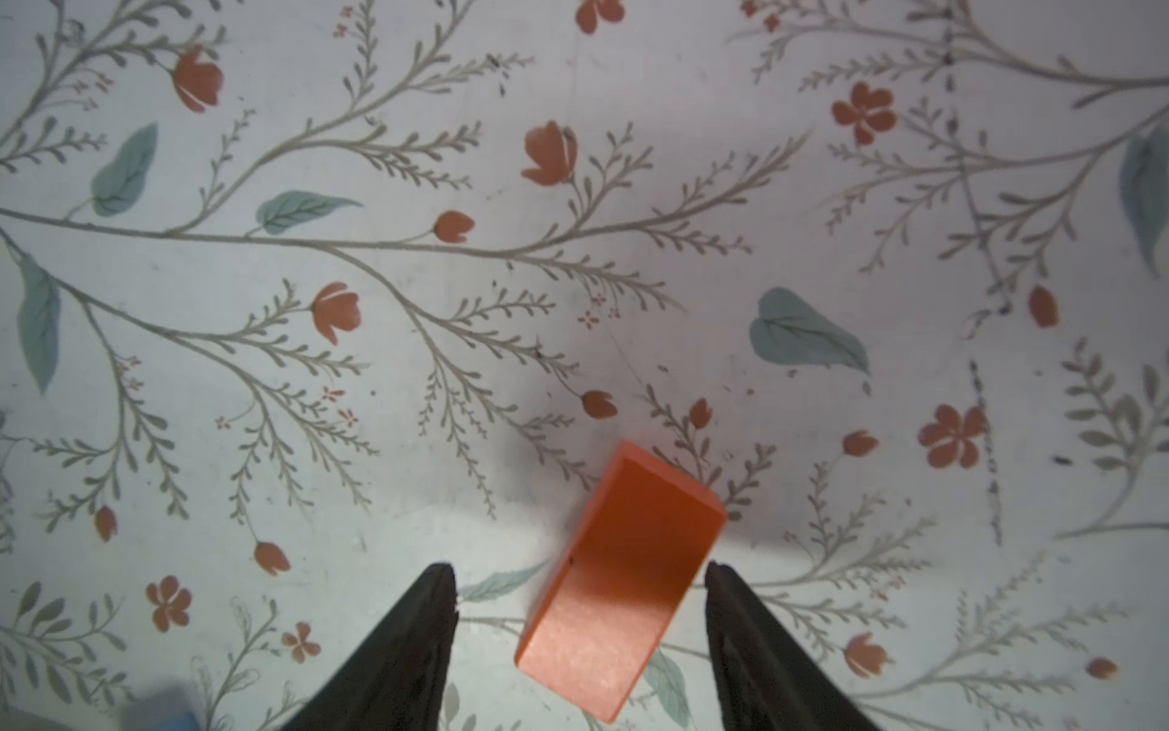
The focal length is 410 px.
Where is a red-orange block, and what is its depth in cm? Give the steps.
Location: (655, 519)
Opposite edges: (564, 553), (674, 614)
Apparent span = √((674 - 564)² + (614 - 553)²) = 126 px
Physical span ≈ 3.1 cm
Distance = focal length · physical span / apparent span = 410 · 3.1 / 126 = 10.1 cm
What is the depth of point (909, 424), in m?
0.107
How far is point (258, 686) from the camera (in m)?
0.129
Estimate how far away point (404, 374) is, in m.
0.119
